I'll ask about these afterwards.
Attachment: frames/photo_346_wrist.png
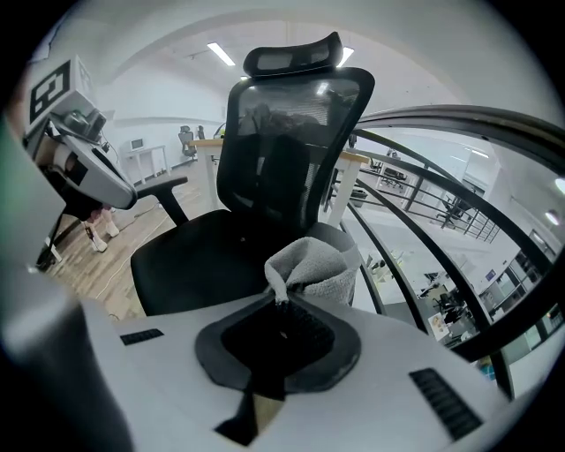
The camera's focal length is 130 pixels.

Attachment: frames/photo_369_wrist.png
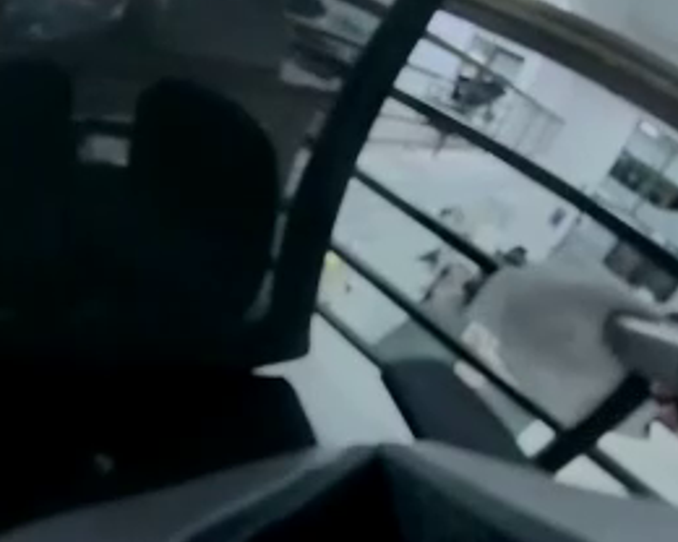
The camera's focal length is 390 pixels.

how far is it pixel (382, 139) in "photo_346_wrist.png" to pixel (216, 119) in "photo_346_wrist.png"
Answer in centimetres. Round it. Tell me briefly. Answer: About 553 centimeters, straight-line.
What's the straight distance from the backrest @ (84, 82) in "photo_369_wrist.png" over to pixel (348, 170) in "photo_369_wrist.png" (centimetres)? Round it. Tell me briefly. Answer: approx 24 centimeters
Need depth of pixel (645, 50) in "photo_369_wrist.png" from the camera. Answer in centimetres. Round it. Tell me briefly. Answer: Approximately 39 centimeters.
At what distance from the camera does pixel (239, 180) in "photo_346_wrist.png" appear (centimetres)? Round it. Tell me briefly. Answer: Looks like 46 centimeters.
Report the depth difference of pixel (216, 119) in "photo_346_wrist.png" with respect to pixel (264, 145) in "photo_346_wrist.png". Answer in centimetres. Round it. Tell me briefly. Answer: Around 348 centimeters deeper.
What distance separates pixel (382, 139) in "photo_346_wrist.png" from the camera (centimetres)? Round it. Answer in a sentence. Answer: It's 103 centimeters away.
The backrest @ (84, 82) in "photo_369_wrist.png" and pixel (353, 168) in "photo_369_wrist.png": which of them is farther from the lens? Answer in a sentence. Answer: Pixel (353, 168) in "photo_369_wrist.png", it's more distant.
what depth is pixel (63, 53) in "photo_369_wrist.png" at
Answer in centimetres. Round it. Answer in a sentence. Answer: Pixel (63, 53) in "photo_369_wrist.png" sits about 24 centimeters away.
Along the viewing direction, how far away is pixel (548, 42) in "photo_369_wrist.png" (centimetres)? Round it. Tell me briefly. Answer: Estimated at 47 centimeters.
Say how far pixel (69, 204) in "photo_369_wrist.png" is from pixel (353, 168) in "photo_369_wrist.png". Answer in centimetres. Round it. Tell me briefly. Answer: ~26 centimeters
